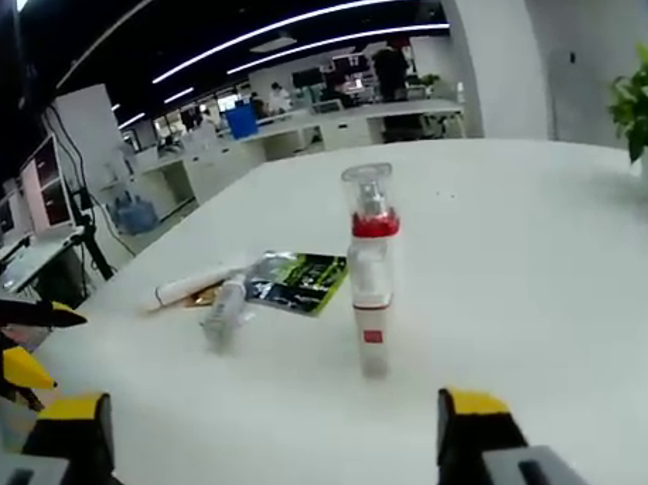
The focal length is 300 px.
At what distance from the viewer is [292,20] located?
377.2 centimetres

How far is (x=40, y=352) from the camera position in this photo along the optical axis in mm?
334

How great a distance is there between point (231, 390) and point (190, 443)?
0.069 metres

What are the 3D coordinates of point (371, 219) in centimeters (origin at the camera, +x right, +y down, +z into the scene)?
(3.6, -1.7, 22.4)

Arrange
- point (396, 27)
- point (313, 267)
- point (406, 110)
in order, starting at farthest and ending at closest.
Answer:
point (396, 27) > point (406, 110) > point (313, 267)

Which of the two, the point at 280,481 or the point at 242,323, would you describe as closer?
the point at 280,481

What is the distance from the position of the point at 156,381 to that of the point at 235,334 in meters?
0.113

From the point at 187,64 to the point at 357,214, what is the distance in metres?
5.591

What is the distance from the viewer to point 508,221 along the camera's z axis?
426 mm

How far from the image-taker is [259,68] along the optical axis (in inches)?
196.59

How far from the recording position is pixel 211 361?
0.294 metres

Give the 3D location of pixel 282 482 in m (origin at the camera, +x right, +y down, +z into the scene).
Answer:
(-0.022, 0.176, 0.165)

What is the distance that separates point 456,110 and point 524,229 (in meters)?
2.122

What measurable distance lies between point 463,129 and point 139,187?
12.010ft

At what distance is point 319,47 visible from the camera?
16.166 feet

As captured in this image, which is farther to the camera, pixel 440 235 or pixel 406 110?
pixel 406 110

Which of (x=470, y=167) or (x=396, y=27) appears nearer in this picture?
(x=470, y=167)

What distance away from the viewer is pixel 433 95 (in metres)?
3.355

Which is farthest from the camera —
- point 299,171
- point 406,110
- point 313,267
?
point 406,110

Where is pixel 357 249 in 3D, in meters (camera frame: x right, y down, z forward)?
(0.024, 0.005, 0.213)

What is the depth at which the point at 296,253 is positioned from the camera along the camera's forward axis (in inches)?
18.46

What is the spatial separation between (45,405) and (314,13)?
16.984 ft

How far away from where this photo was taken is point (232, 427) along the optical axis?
214 mm
